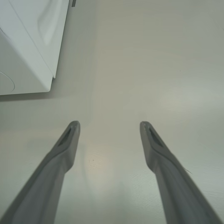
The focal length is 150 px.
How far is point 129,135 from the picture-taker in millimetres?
332

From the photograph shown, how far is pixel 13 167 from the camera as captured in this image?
0.30m

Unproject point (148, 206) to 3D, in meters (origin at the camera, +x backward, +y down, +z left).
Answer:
(-0.270, 0.170, -0.065)

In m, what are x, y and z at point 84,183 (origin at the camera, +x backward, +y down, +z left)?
(-0.288, 0.138, 0.053)

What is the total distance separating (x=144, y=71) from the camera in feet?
1.35

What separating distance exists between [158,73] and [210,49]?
17.1 centimetres

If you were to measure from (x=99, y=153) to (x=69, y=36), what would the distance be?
1.219ft

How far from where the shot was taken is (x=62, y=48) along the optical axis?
1.503 ft

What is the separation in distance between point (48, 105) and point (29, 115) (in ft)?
0.17

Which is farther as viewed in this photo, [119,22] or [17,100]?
[119,22]

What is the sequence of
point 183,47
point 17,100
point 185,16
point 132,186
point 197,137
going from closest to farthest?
point 132,186 < point 197,137 < point 17,100 < point 183,47 < point 185,16

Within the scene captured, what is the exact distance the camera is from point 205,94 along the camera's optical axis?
376mm

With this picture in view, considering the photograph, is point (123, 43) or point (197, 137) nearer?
point (197, 137)

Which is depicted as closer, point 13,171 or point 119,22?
point 13,171

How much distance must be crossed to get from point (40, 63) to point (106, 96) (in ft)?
0.52

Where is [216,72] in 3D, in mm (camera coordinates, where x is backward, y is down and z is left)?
(-405, -101, -262)

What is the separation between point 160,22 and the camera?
1.639 feet

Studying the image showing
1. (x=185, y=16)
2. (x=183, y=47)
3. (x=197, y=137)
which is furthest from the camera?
(x=185, y=16)

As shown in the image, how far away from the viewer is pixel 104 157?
12.25 inches

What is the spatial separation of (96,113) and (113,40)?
0.24 metres

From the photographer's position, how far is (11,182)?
28.9cm

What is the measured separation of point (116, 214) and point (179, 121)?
0.23m

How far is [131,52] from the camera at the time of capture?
442mm
